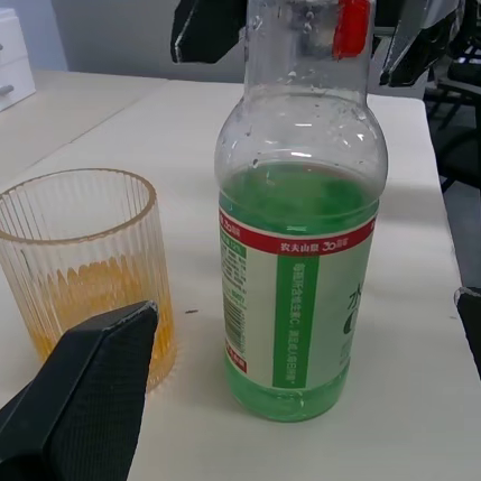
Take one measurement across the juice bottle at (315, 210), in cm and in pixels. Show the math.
True size ≈ 5.5 cm
Edges: (220, 210), (376, 210)
Apparent size = 376 - 220 = 156 px
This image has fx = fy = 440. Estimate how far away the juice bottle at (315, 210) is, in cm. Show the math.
Depth = focal length * true size / apparent size = 440 * 5.5 / 156 = 15.5 cm
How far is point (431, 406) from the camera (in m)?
0.214
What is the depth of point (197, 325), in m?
0.261
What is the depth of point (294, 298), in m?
0.163
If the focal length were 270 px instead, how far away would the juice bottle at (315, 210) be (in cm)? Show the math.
Depth = focal length * true size / apparent size = 270 * 5.5 / 156 = 9.5 cm
